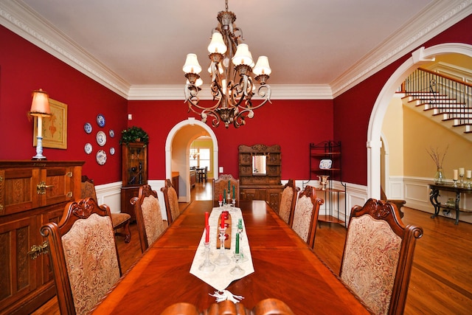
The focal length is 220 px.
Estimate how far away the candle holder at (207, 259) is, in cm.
121.5
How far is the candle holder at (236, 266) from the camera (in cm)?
117.2
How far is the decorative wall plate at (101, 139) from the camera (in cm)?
395.9
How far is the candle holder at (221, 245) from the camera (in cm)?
127.3
